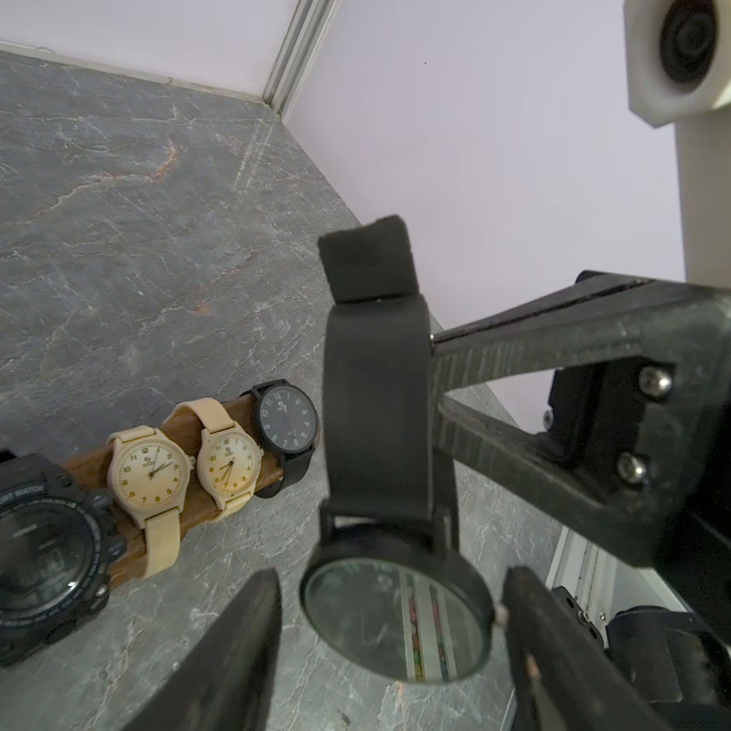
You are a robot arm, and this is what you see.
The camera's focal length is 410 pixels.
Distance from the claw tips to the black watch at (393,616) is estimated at 1.5 centimetres.
